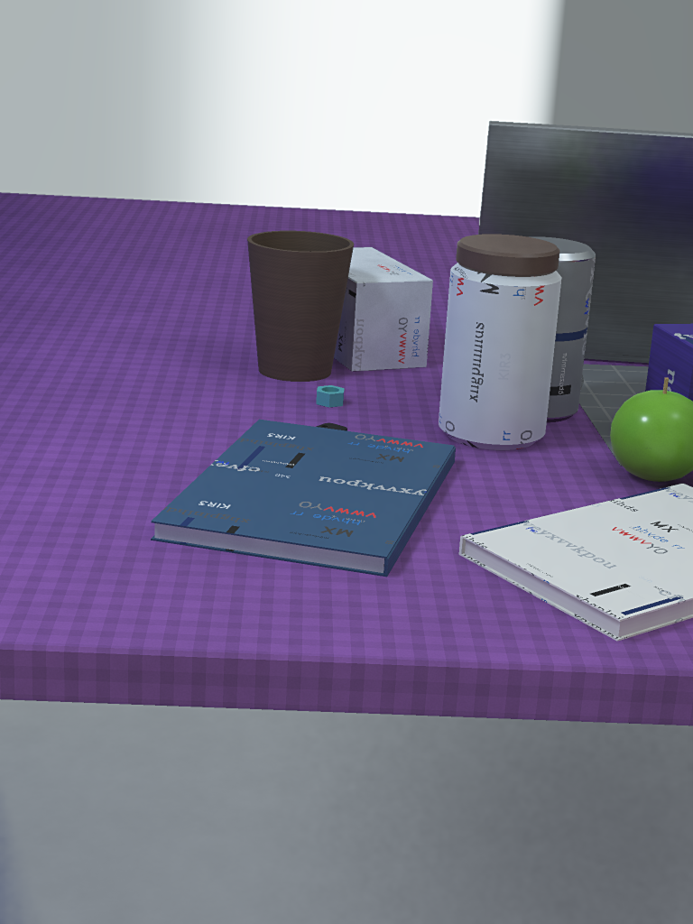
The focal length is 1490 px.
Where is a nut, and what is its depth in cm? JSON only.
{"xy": [329, 396], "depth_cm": 106.7}
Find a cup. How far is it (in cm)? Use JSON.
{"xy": [298, 300], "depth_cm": 109.7}
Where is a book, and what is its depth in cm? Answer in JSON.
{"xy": [602, 560], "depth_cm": 80.2}
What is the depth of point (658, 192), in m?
1.144
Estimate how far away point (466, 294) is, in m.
0.972
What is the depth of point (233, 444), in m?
0.948
